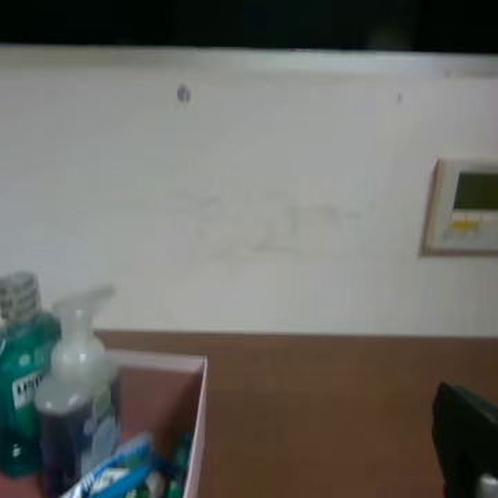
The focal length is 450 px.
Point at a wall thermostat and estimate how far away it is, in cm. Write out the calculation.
Position in the image: (480, 187)
Edges: (478, 251), (481, 161)
Size in pixels = √((481 − 478)² + (251 − 161)²) = 90 px
True size ≈ 12.5 cm
Depth = focal length × true size ÷ size in pixels = 450 × 12.5 ÷ 90 = 62.5 cm
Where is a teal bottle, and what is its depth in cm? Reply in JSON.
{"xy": [15, 352], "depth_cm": 36.4}
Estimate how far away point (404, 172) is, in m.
0.61
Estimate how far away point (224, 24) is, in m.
0.60
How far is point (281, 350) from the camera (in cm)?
62.0
